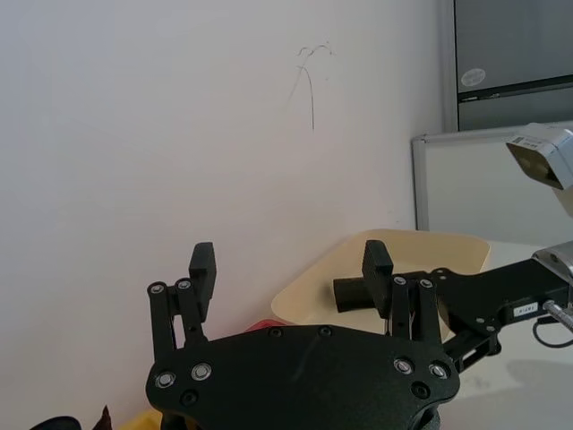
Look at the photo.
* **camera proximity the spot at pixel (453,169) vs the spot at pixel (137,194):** the spot at pixel (137,194)
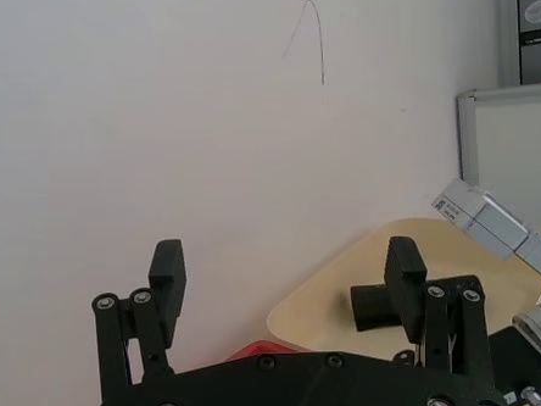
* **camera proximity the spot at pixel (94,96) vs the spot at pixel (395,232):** the spot at pixel (94,96)
